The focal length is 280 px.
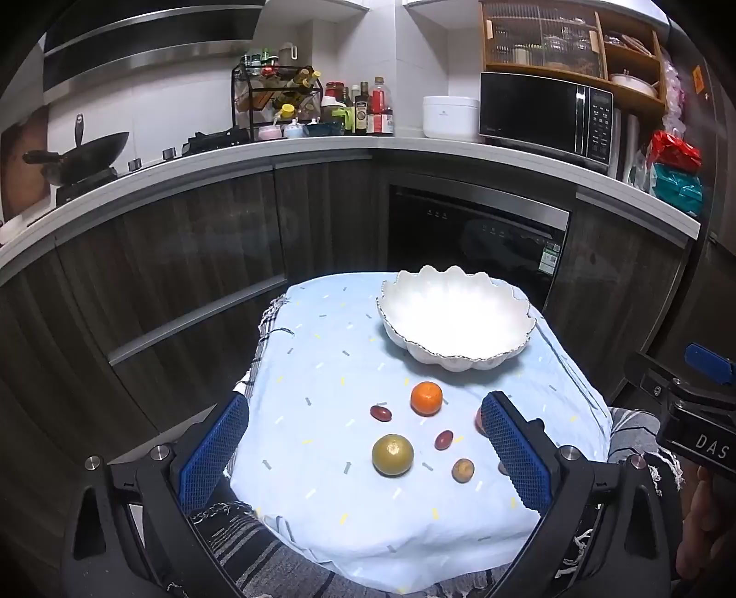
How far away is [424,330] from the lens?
1.671 ft

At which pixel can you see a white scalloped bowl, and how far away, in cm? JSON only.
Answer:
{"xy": [455, 317], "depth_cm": 54.1}

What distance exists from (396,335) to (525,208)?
1.623 feet

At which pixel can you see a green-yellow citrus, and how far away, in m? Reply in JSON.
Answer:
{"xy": [392, 455], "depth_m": 0.273}

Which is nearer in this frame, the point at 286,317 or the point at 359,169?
the point at 286,317

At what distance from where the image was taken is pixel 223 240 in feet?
2.082

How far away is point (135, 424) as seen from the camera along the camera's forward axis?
59.2 centimetres

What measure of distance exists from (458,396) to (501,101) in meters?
0.866

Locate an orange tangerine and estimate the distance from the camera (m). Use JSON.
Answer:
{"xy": [427, 398], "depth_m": 0.351}

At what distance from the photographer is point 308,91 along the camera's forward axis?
2.944 feet

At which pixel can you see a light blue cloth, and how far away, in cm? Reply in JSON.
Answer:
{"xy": [331, 367], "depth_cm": 43.6}

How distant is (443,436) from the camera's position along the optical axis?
1.033ft

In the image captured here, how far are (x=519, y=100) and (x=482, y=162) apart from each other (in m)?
0.298

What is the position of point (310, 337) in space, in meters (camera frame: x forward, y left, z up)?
(0.497, 0.096, -0.044)

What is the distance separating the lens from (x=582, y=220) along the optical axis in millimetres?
488

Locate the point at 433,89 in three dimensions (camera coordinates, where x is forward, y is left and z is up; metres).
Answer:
(0.923, -0.301, 0.980)

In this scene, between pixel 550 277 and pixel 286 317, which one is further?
pixel 550 277

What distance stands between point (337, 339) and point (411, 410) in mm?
190

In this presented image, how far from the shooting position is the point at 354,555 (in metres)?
0.207

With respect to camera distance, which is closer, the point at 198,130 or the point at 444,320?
the point at 444,320

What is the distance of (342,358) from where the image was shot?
45.6 centimetres
